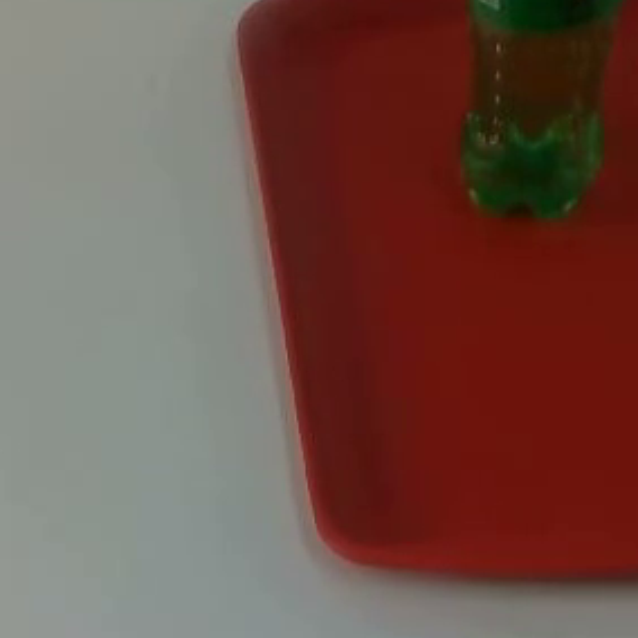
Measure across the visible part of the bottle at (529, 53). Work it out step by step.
Actual size ≈ 5.1 cm
Endpoints: (475, 52), (607, 56)
Size in pixels = √((607 - 475)² + (56 - 52)²) = 132 px
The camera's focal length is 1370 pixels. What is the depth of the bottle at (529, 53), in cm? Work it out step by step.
Distance = focal length × actual size / size in pixels = 1370 × 5.1 / 132 = 52.9 cm
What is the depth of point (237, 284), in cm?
56.8
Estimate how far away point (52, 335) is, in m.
0.55
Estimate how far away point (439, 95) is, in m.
0.65
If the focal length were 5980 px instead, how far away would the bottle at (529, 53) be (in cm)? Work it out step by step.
Distance = focal length × actual size / size in pixels = 5980 × 5.1 / 132 = 231.0 cm
